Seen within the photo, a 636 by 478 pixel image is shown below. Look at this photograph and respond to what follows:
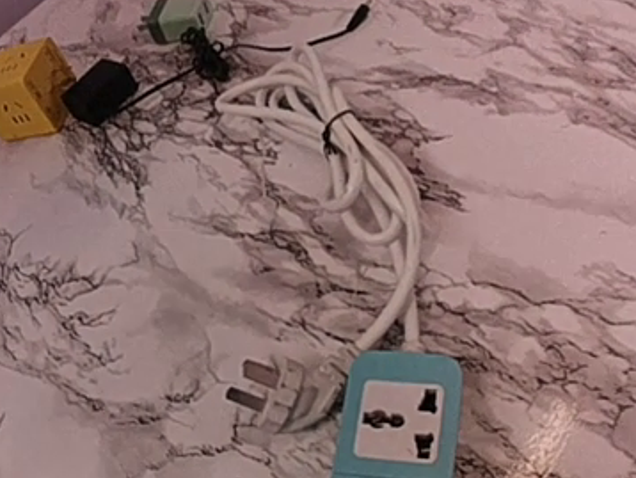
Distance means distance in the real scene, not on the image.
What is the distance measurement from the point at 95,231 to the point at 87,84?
0.135 metres

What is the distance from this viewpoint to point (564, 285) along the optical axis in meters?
0.296

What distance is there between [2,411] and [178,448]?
11.8 centimetres

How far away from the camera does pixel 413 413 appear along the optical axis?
0.241 m

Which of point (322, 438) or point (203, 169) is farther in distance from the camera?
point (203, 169)

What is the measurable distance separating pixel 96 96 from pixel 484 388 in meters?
0.340

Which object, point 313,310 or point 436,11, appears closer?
point 313,310

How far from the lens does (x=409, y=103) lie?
392mm

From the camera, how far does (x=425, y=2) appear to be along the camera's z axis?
459mm

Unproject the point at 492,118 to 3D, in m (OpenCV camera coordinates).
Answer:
(0.110, -0.076, 0.372)

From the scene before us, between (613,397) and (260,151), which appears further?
(260,151)

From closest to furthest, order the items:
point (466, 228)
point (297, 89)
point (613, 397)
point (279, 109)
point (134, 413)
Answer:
point (613, 397) < point (134, 413) < point (466, 228) < point (279, 109) < point (297, 89)

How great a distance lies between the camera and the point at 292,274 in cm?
33.0

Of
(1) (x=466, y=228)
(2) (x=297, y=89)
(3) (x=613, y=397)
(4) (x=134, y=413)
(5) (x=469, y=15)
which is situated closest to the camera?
(3) (x=613, y=397)

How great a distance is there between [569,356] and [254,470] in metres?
0.158

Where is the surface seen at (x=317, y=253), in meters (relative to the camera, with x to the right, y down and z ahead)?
(-0.001, 0.008, 0.336)

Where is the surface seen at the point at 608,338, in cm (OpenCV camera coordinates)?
(14.2, 4.4, 27.4)

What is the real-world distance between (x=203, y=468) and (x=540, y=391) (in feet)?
0.535

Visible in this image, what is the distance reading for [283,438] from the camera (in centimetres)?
27.6

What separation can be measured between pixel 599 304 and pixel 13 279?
353mm

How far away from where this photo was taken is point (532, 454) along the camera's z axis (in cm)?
25.0

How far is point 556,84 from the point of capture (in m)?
0.380

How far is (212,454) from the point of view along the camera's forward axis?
0.277 m
